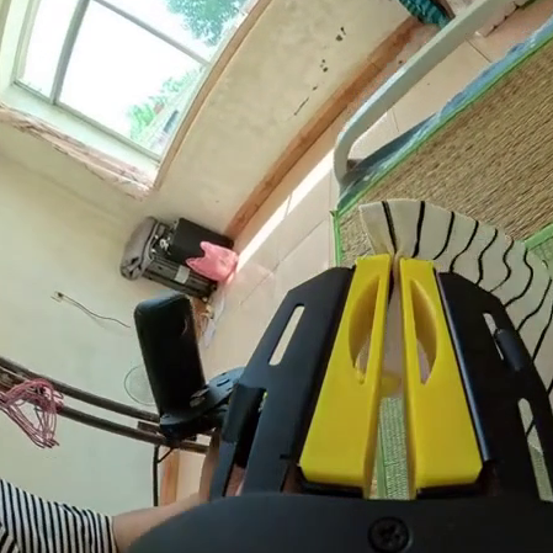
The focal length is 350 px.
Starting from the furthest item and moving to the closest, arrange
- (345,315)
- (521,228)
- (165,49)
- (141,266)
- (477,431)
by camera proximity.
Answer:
(141,266)
(165,49)
(521,228)
(345,315)
(477,431)

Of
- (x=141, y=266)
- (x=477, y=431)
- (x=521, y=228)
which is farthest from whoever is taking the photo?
(x=141, y=266)

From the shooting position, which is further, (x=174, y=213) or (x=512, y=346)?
(x=174, y=213)

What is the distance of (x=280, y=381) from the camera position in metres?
0.079

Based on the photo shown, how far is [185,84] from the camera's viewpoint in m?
2.820

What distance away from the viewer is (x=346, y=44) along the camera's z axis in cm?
229.2

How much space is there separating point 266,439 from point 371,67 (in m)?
2.917

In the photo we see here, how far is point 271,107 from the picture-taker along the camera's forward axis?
2780 mm

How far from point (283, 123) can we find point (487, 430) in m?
3.131

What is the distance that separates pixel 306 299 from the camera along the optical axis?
9.8cm

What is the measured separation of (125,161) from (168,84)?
0.821 m

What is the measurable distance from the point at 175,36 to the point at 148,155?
1184 millimetres

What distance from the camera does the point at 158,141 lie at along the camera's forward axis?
3.233 m

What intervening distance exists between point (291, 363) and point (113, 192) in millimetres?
3838

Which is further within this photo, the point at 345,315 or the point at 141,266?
the point at 141,266

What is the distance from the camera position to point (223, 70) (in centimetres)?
260.7

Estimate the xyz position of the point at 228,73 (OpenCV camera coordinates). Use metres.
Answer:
(-0.476, -1.596, 2.569)

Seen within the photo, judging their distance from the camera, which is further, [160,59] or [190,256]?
[190,256]

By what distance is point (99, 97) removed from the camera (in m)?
2.884

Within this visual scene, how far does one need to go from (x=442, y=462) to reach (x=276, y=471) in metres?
0.032

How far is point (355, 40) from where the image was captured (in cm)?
224.7

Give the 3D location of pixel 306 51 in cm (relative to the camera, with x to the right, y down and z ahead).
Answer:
(12.1, -172.5, 237.1)

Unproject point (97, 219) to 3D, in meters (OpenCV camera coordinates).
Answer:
(-2.015, -0.595, 3.713)
